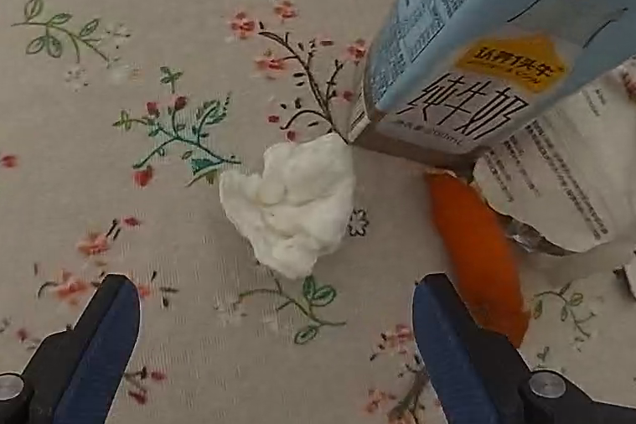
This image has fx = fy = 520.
Which way would you flick the torn white wrapper, left or right from the camera's view, to widen its gap to the crumpled white tissue?
Answer:
Right.
If the crumpled white tissue and the torn white wrapper were accidentally swapped, on which side of the torn white wrapper would the crumpled white tissue then be, left or right?
Answer:
Right.
If this photo were flipped top to bottom, which half would the light blue milk carton at <525, 6> appear in, right or left?
Answer:
Right.
